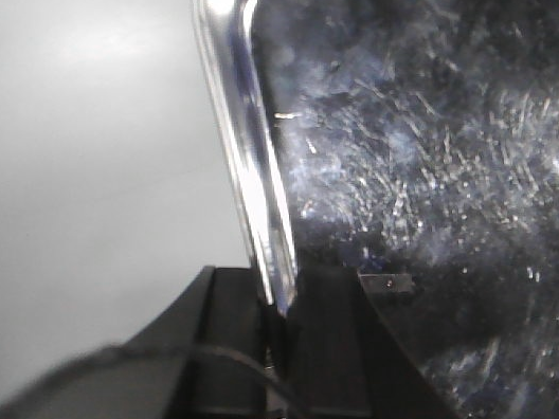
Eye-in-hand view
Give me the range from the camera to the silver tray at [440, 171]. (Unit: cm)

16.4 cm

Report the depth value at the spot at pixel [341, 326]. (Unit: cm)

9.6 cm

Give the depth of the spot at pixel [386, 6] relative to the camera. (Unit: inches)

5.9 in

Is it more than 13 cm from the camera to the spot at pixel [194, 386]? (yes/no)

no

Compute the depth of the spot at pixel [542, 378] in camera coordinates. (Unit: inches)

6.8 in

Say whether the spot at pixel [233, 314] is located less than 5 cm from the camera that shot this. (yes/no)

no

